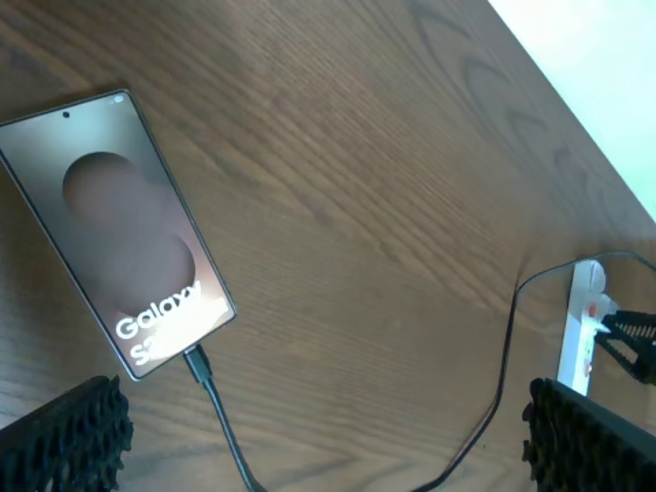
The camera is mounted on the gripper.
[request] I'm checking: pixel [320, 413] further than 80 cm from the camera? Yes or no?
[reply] No.
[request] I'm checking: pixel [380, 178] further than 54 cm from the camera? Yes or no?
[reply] No.
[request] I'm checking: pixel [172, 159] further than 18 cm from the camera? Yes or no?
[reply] Yes.
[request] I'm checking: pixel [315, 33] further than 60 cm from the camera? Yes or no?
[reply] No.
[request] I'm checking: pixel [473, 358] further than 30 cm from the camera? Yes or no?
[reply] Yes.
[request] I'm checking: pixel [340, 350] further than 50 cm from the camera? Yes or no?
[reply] No.
